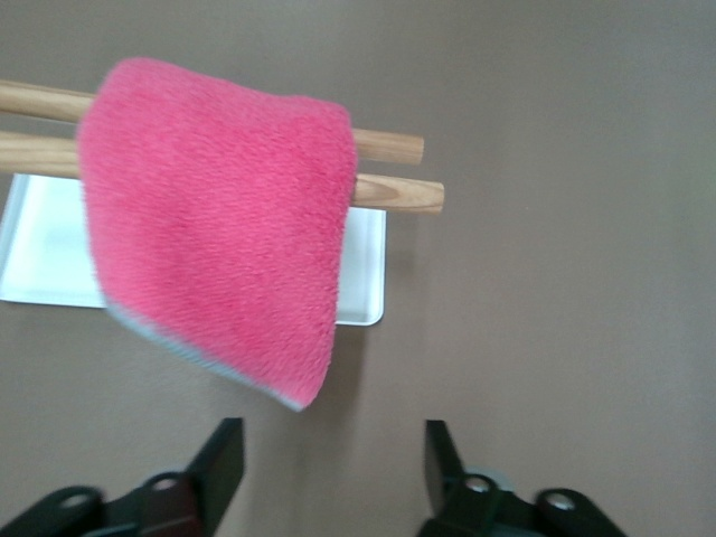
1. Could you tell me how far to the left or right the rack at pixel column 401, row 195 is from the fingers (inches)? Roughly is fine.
Right 1 in
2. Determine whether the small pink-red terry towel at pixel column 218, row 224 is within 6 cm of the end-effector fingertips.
No
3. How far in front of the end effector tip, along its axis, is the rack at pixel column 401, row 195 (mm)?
14 mm
